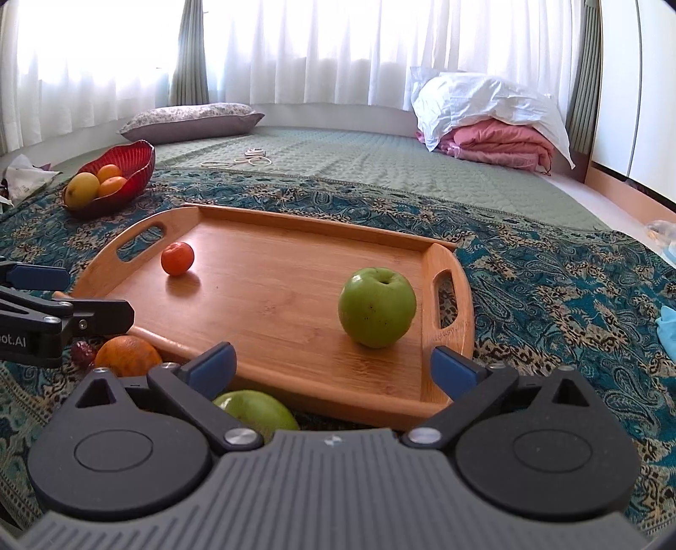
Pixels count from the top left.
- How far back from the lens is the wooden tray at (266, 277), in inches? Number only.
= 12.1
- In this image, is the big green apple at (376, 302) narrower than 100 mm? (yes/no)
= yes
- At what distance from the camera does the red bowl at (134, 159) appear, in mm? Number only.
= 569
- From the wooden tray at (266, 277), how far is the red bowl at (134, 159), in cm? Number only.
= 52.2
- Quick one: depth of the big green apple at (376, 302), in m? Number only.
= 0.210
